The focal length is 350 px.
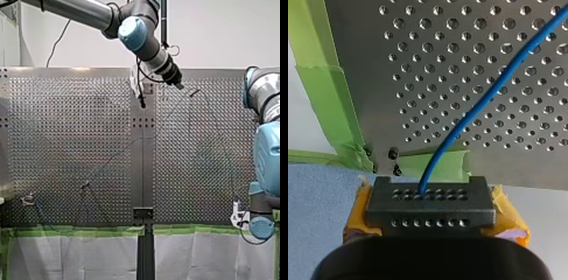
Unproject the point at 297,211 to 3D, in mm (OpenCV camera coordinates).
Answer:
(-193, 106, 517)

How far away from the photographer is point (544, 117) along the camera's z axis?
0.33 metres

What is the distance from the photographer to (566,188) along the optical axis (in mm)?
399

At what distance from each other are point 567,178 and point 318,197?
1.089 feet

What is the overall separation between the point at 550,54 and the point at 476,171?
0.17 m

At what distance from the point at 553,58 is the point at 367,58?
0.15m

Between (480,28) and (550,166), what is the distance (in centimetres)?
17.8

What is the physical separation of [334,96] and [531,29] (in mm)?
193

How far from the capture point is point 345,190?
1.620 feet

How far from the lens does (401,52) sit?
0.968 ft

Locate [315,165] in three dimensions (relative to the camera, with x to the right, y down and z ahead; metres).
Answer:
(-0.148, 0.033, 0.461)

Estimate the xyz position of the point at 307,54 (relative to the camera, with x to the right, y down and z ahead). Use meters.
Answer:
(-0.107, -0.076, 0.313)

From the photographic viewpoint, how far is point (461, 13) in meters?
0.26

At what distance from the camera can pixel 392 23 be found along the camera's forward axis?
0.28m

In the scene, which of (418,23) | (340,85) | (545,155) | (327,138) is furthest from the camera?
(327,138)

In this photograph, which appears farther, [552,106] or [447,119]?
[447,119]

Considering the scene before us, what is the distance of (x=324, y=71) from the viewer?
0.33 metres

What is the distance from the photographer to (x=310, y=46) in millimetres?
306

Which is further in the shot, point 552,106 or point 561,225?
point 561,225

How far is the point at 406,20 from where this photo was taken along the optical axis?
0.896 ft

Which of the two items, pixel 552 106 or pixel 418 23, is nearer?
pixel 418 23

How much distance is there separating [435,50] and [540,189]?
0.22m

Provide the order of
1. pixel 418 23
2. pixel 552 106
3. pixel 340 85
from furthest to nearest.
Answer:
pixel 340 85
pixel 552 106
pixel 418 23
